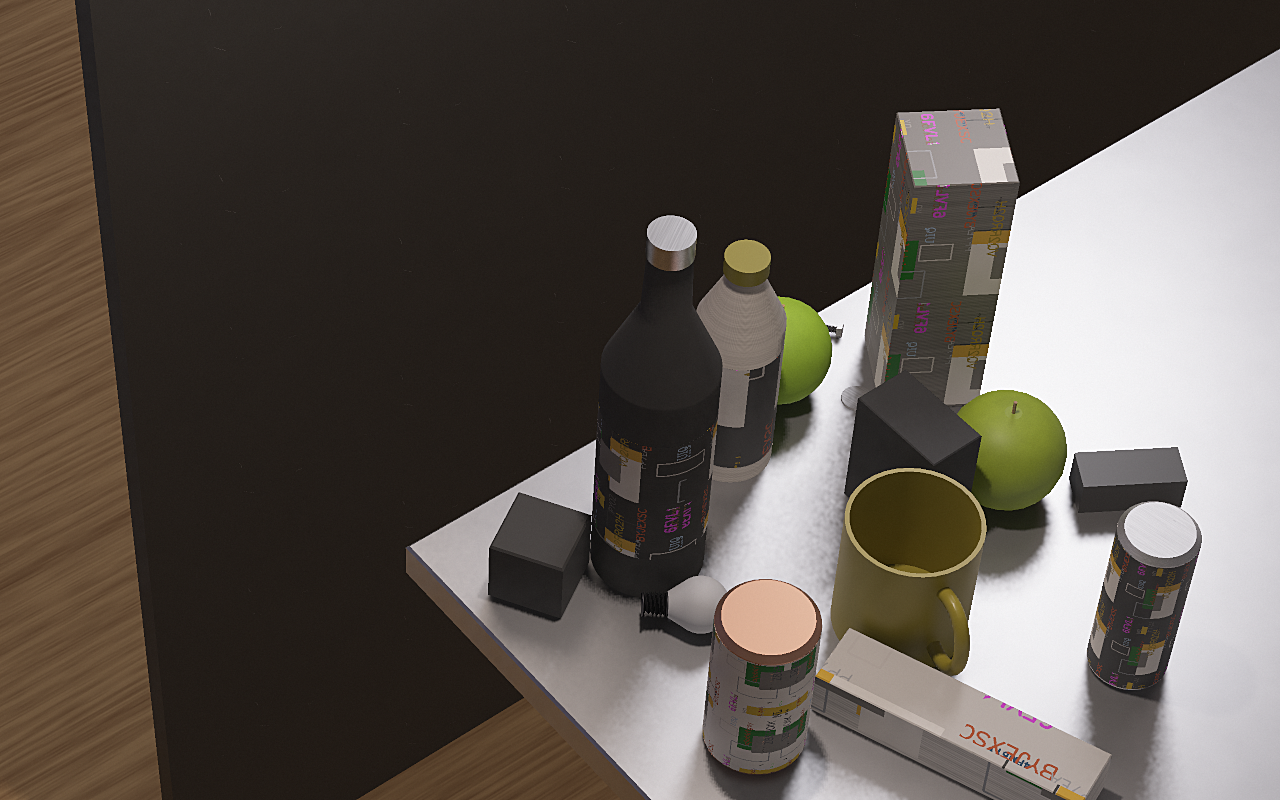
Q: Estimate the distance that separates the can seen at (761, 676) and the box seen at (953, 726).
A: roughly 0.15 metres
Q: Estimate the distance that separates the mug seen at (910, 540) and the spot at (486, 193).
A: roughly 0.58 metres
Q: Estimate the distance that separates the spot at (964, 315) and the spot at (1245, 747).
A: roughly 0.35 metres
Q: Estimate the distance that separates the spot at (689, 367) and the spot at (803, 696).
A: roughly 0.21 metres
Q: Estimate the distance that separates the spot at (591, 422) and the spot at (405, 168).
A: roughly 0.47 metres
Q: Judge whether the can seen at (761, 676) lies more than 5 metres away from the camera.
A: no
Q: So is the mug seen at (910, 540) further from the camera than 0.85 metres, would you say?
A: yes
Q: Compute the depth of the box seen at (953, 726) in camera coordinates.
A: roughly 2.01 metres
